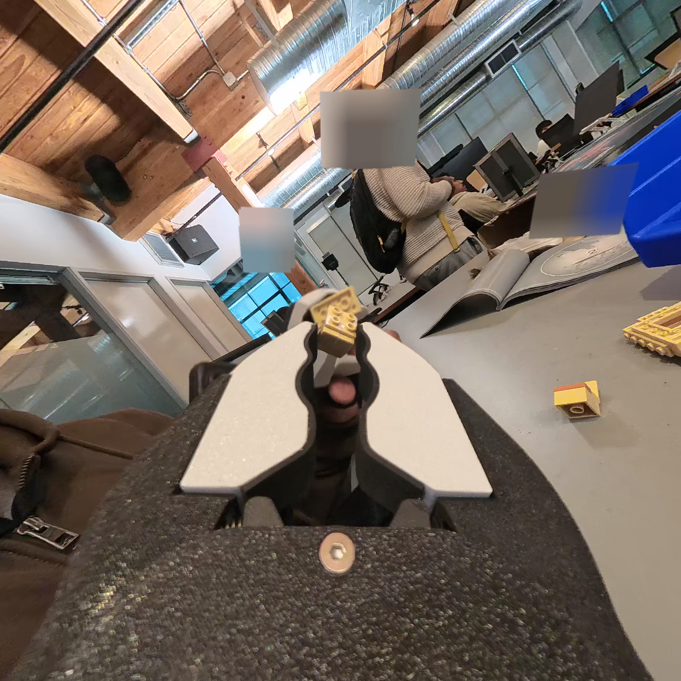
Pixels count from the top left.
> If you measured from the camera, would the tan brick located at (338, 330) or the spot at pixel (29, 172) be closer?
the tan brick located at (338, 330)
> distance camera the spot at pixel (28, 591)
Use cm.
16.2 centimetres
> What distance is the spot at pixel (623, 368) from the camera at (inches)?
7.4 inches
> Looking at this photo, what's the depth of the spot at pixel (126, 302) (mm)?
2727 millimetres
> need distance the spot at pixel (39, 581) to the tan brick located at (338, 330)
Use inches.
8.9 inches
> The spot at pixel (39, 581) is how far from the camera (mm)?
168 millimetres
